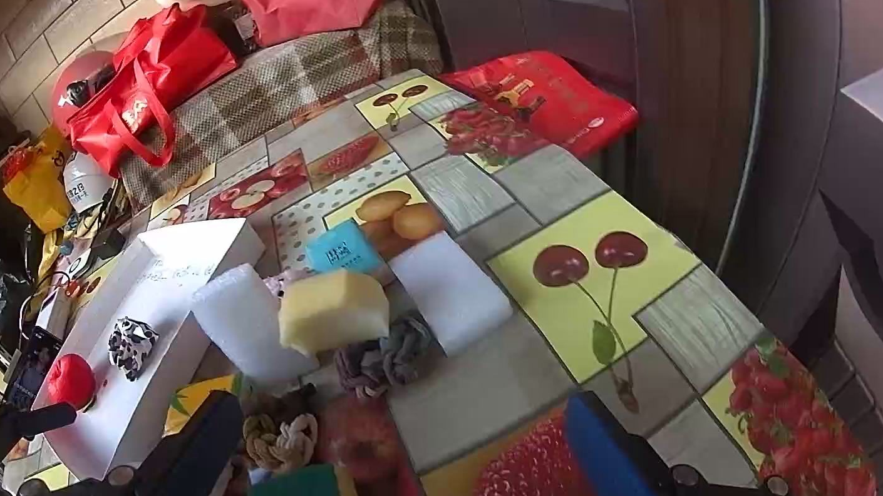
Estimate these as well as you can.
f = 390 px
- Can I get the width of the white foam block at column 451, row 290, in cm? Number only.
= 4.9
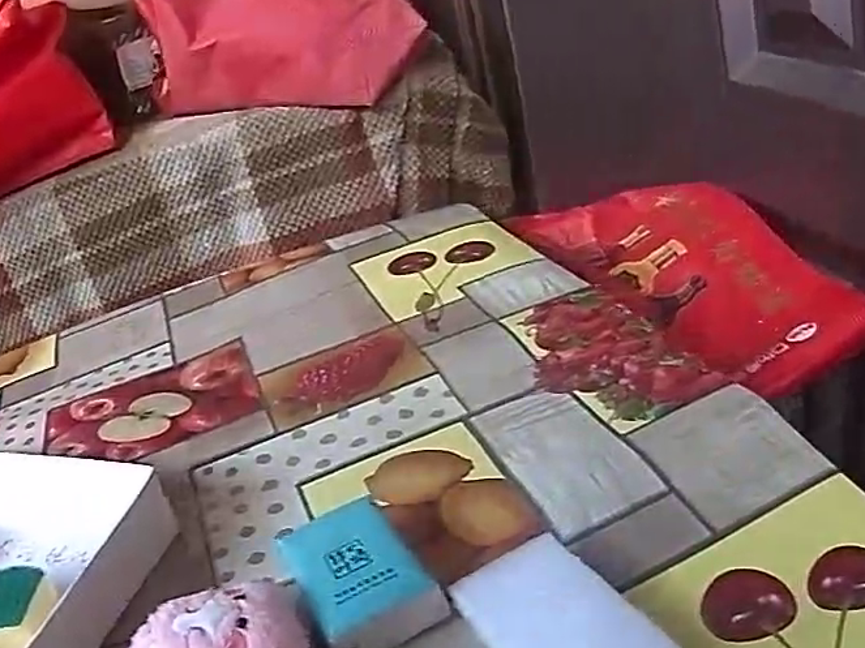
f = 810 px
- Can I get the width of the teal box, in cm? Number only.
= 4.9
